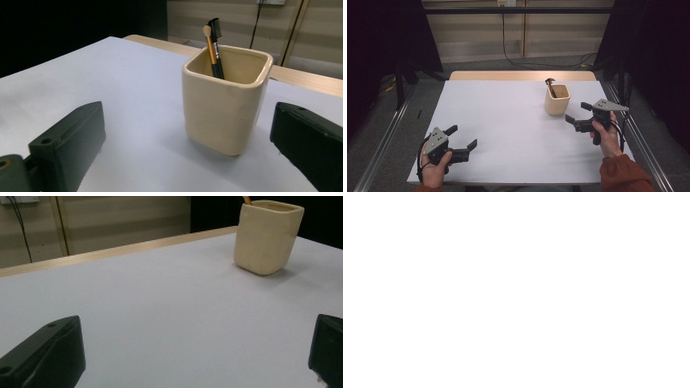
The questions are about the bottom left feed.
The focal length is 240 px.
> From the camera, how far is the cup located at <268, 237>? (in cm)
38.2 cm or so.
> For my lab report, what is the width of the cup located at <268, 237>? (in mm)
I'd put it at 98 mm.
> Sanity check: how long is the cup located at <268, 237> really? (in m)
About 0.138 m.
